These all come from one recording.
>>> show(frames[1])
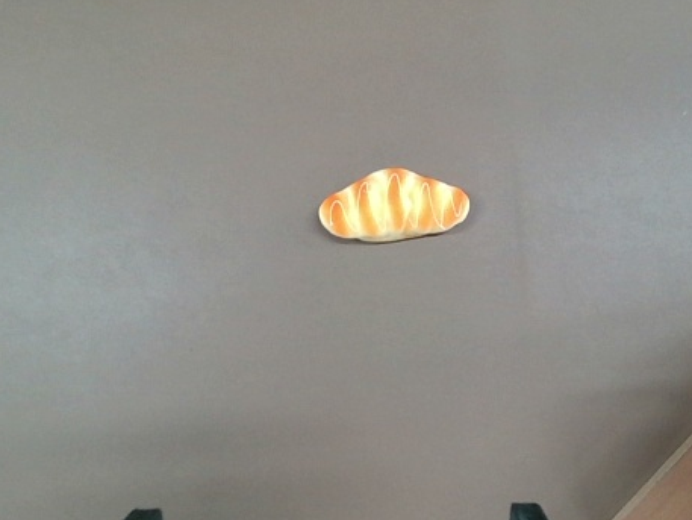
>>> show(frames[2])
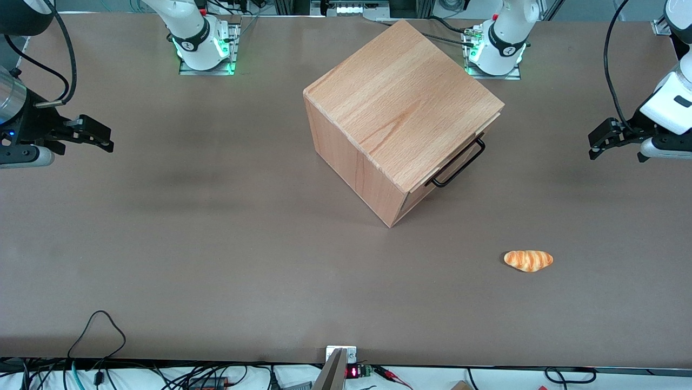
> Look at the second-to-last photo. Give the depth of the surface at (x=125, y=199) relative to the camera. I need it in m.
0.580 m from the camera.
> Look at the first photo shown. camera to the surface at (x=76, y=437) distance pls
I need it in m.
0.569 m.
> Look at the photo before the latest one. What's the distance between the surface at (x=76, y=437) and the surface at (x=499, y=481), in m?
0.405 m or so.
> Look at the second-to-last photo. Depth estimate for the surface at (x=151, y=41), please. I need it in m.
Estimated at 0.590 m.
